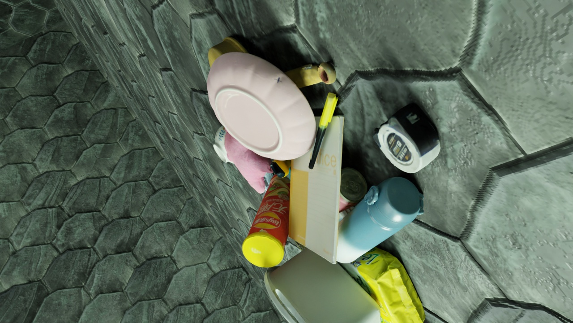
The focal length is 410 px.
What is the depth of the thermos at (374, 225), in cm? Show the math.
Edge pixels: (336, 255), (423, 196)
True size across the line of sight ≈ 15.1 cm
Apparent size = √((423 − 336)² + (255 − 196)²) = 105 px
Distance from the camera = focal length × true size ÷ apparent size = 410 × 15.1 ÷ 105 = 59.0 cm
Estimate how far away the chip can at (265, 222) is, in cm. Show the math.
Edge pixels: (289, 180), (251, 263)
True size across the line of sight ≈ 17.1 cm
Apparent size = √((289 − 251)² + (263 − 180)²) = 91 px
Distance from the camera = focal length × true size ÷ apparent size = 410 × 17.1 ÷ 91 = 77.0 cm
